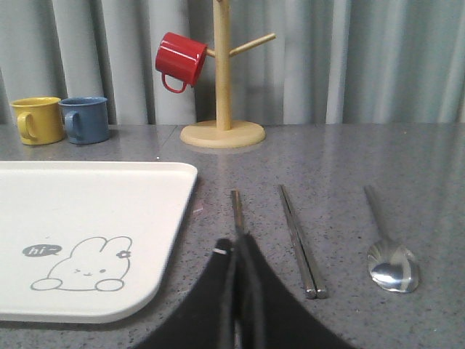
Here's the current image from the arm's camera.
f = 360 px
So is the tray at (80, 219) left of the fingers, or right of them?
Left
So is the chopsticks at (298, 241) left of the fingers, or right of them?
Right
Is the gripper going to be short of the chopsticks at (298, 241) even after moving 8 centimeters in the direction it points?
Yes
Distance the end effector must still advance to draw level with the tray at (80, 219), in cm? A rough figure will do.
About 21 centimeters
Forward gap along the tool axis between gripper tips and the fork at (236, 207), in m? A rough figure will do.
About 0.24 meters
